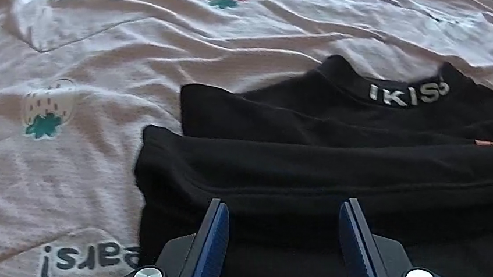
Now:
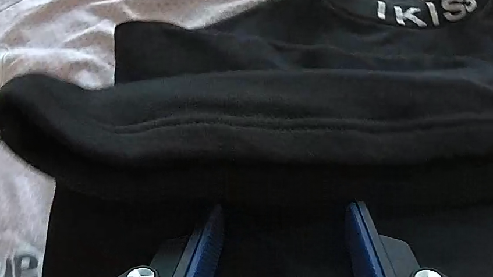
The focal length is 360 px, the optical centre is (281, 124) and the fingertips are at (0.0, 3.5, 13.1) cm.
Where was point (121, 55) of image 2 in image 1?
[188, 113]
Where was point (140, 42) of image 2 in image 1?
[204, 104]
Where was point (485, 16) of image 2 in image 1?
[454, 99]
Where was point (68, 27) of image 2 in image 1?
[129, 75]
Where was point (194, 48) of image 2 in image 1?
[245, 115]
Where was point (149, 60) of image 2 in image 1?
[214, 121]
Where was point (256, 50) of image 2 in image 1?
[286, 119]
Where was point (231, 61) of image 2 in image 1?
[270, 125]
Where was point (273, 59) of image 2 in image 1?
[297, 126]
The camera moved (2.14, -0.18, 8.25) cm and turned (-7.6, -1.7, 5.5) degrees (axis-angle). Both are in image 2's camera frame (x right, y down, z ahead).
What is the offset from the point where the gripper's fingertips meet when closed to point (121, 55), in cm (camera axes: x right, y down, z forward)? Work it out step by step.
In image 1: (188, 113)
Lens distortion: too large to triangulate
Depth by eye ≈ 17.4 cm
Right of the camera ≈ -8.4 cm
Down from the camera ≈ -3.7 cm
From the fingertips = (right, down, depth) - fingertips = (-8.4, -3.7, 17.4) - (0.0, 3.5, 13.1) = (-8.4, -7.2, 4.3) cm
Between the fingers? no
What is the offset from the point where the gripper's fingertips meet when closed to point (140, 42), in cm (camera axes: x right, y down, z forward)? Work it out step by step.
In image 1: (204, 104)
Lens distortion: too large to triangulate
Depth by eye ≈ 17.5 cm
Right of the camera ≈ -7.4 cm
Down from the camera ≈ -4.3 cm
From the fingertips = (right, down, depth) - fingertips = (-7.4, -4.3, 17.5) - (0.0, 3.5, 13.1) = (-7.4, -7.8, 4.4) cm
Between the fingers? no
